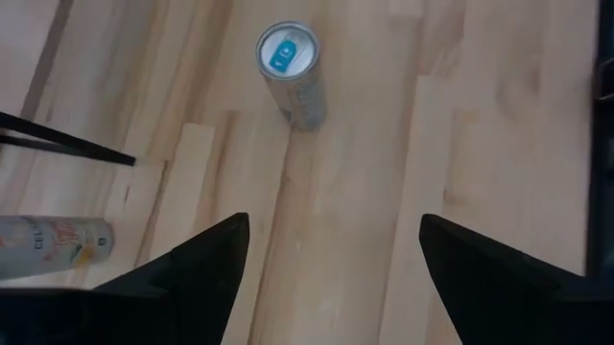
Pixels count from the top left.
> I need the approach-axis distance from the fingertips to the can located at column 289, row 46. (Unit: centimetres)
Roughly 16.8 cm
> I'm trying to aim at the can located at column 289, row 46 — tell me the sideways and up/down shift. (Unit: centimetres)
Left by 2.7 cm, up by 6.8 cm
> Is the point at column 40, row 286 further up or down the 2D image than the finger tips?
Down
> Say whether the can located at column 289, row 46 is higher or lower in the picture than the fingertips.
Higher
